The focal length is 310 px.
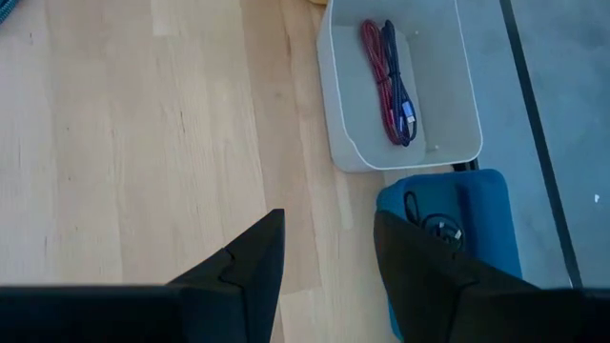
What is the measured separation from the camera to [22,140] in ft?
0.911

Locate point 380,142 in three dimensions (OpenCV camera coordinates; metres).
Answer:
(0.091, -0.032, 0.365)

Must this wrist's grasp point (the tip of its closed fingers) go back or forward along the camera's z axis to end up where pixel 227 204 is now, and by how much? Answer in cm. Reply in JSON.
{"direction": "forward", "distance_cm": 20.5}

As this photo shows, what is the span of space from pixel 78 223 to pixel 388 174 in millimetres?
319

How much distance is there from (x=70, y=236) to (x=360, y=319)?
0.295m

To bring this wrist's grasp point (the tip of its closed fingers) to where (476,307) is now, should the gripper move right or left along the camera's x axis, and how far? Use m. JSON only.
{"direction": "right", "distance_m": 0.021}

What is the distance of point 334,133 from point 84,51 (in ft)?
0.854

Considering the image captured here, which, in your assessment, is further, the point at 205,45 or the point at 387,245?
the point at 205,45

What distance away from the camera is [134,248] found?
288mm

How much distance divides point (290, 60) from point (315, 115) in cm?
7.0

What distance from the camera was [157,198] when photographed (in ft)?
0.981

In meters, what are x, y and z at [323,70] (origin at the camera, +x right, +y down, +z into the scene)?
(0.023, -0.109, 0.341)

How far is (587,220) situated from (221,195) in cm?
193.3

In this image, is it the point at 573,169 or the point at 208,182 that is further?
the point at 573,169

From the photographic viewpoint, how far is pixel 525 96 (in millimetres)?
1539

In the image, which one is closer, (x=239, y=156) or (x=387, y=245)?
(x=387, y=245)

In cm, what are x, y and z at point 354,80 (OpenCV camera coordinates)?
(6.1, -10.7, 36.9)

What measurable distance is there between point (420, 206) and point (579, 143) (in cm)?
178.6

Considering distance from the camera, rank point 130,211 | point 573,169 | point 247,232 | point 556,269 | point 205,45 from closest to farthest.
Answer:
point 247,232, point 130,211, point 205,45, point 556,269, point 573,169

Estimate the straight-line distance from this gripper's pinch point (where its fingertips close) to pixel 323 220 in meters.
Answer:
0.231

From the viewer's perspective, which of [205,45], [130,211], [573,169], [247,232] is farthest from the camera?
[573,169]

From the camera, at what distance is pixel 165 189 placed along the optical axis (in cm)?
30.2

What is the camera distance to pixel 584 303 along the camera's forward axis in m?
0.036

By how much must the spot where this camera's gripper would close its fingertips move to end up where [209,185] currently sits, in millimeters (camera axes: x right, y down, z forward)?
(-105, -3, 204)

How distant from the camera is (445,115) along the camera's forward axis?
13.56 inches

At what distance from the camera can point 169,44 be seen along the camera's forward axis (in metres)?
0.323

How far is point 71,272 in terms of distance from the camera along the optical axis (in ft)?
0.894
